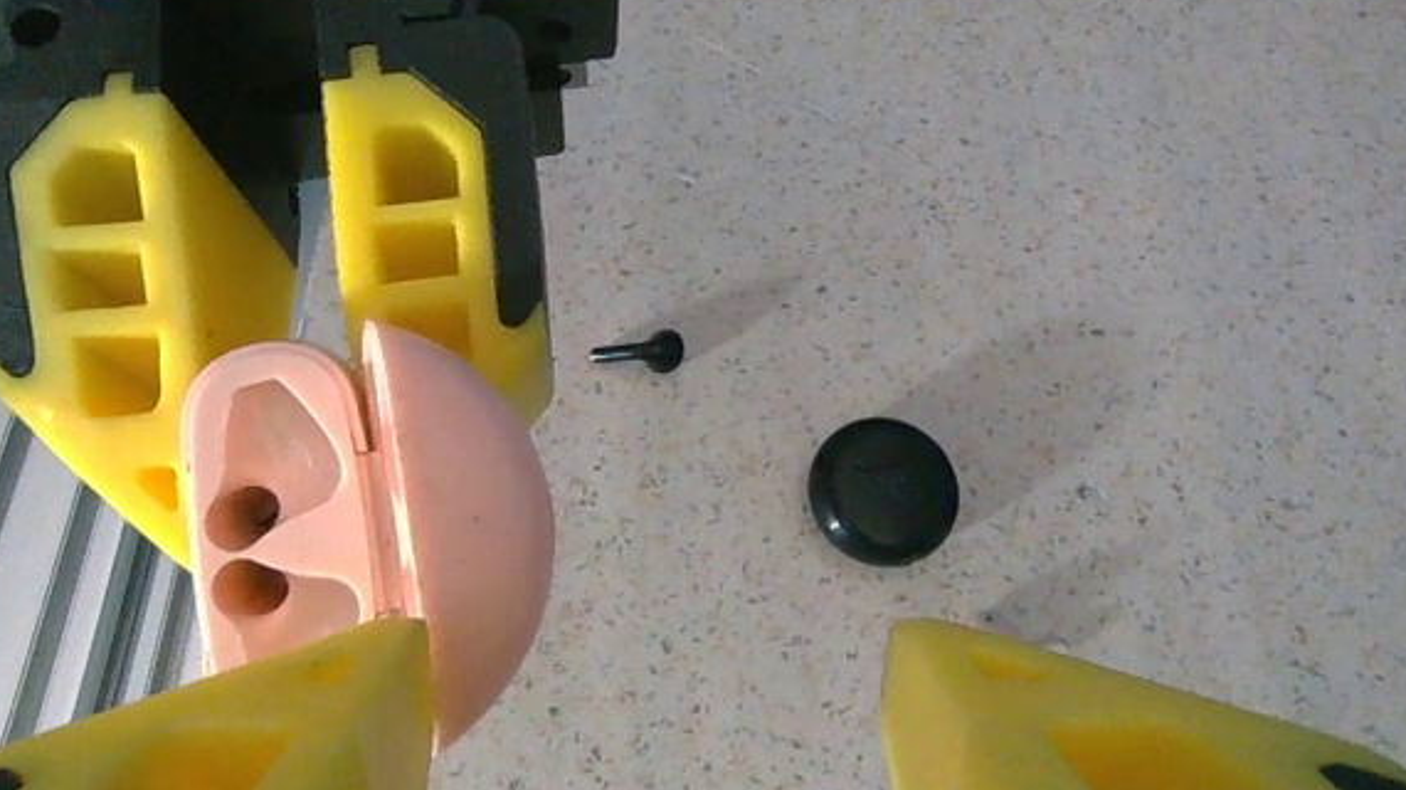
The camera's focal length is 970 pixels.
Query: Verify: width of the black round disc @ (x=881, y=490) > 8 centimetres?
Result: No
